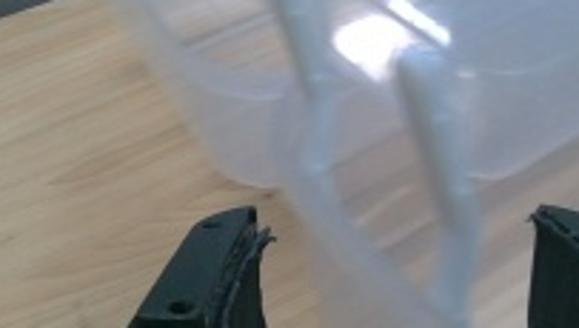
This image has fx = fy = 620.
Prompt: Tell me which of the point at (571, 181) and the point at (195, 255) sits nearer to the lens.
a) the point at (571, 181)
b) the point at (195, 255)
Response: b) the point at (195, 255)

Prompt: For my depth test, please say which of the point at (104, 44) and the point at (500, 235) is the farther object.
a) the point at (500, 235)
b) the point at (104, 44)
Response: b) the point at (104, 44)

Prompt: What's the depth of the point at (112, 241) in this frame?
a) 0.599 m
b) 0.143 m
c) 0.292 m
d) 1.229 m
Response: c) 0.292 m

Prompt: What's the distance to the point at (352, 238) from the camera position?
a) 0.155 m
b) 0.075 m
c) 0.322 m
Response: a) 0.155 m

